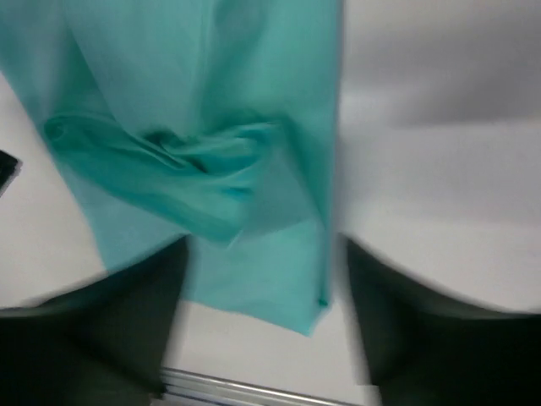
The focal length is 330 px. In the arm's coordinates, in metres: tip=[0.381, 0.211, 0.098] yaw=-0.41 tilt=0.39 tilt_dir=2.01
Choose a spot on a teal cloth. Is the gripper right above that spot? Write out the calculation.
Teal cloth: at (181, 113)
Where the gripper would land: (307, 161)
Gap right in the image ≈ -0.082 m
Gap up in the image ≈ 0.024 m
Image right, in the arm's axes = (cos(yaw), sin(yaw)) = (cos(-0.41), sin(-0.41)) = (0.917, -0.399)
Image up, in the arm's axes = (-sin(yaw), cos(yaw)) = (0.399, 0.917)
Move = gap right × image right + gap up × image up = -0.082 × (0.917, -0.399) + 0.024 × (0.399, 0.917) = (-0.066, 0.055) m
Target = tip + move = (0.381, 0.211) + (-0.066, 0.055) = (0.315, 0.266) m
Length of the move = √((-0.066)² + 0.055²) = 0.086 m
Lined up (within 0.02 m)? 0.086 ≥ 0.02, so no
